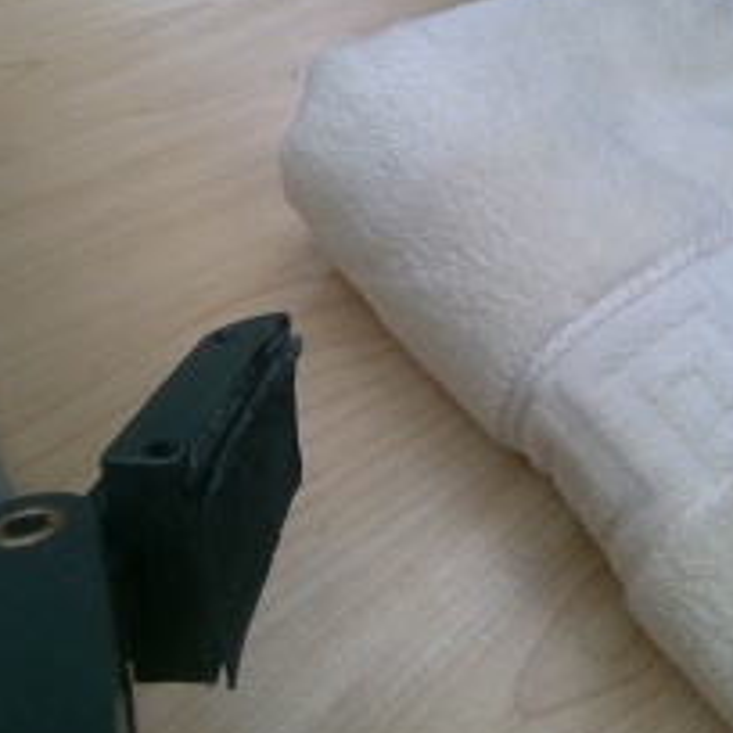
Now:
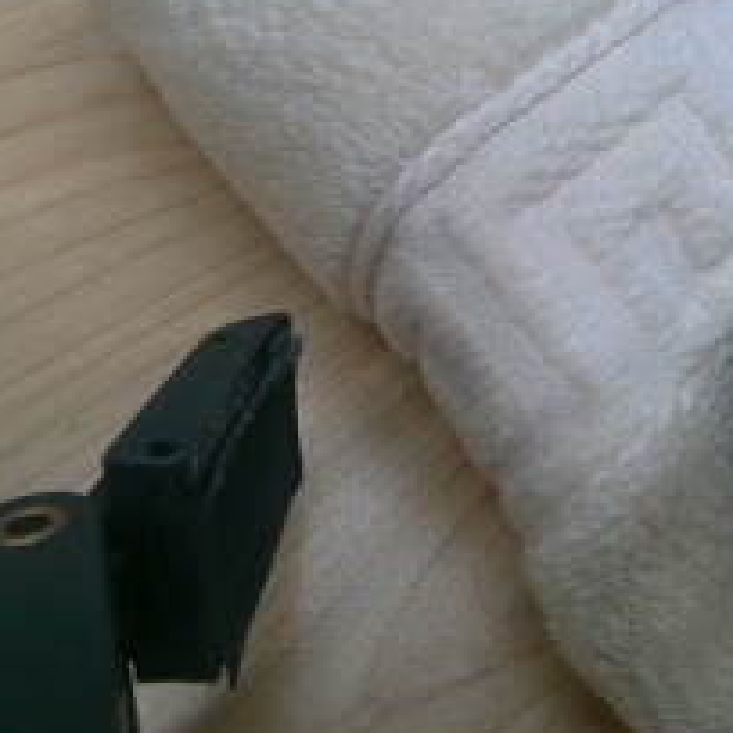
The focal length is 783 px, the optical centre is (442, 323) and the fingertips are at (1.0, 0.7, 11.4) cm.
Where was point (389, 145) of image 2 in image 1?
[525, 343]
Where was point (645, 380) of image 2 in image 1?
[690, 477]
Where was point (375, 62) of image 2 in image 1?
[515, 295]
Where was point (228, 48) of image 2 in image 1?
[426, 288]
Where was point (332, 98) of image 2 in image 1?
[490, 317]
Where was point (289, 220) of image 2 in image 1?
[465, 388]
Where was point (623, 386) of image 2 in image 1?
[673, 482]
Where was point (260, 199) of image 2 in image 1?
[445, 376]
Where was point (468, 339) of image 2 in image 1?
[578, 457]
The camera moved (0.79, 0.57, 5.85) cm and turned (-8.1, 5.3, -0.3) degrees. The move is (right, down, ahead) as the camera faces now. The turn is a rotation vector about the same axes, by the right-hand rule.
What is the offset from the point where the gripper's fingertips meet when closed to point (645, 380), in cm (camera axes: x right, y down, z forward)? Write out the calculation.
In image 1: (690, 477)
Lens distortion: small
Corrected for the turn = (690, 477) rotated by (8.1, -5.3, 0.3) degrees = (608, 363)
Disparity in x = 608 - 645 = -37 px
Pixels from centre = 608 - 442 = 166 px
Depth = (focal length · move right - pixels from centre · move ahead) / disparity = (783 · 0.79 - 166 · 5.85) / (-37) = (618.57 - 971.1) / (-37) = -352.53 / (-37) = 9.5 cm
Right of the camera = (x - centre x) · depth / focal length = (645 - 442) · 9.5 / 783 = 2.5 cm
Down from the camera = (y - centre y) · depth / focal length = (380 - 323) · 9.5 / 783 = 0.7 cm
Offset = (right, down, depth) - fingertips = (2.5, 0.7, 9.5) - (1.0, 0.7, 11.4) = (1.5, 0.0, -1.9) cm
Between the fingers? yes
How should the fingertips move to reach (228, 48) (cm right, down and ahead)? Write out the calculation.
In image 1: (426, 288)
Lens distortion: small
Corrected for the turn = (426, 288) rotated by (8.1, -5.3, 0.3) degrees = (353, 175)
Disparity in y = 175 - 48 = 127 px
Pixels from centre = 175 - 323 = -148 px
Depth = (focal length · move down - pixels from centre · move ahead) / disparity = (783 · 0.57 - (-148) · 5.85) / 127 = (446.31 - (-865.8)) / 127 = 1312.11 / 127 = 10.3 cm
Right of the camera = (x - centre x) · depth / focal length = (228 - 442) · 10.3 / 783 = -2.8 cm
Down from the camera = (y - centre y) · depth / focal length = (48 - 323) · 10.3 / 783 = -3.6 cm
Offset = (right, down, depth) - fingertips = (-2.8, -3.6, 10.3) - (1.0, 0.7, 11.4) = (-3.8, -4.3, -1.1) cm
Between the fingers? no
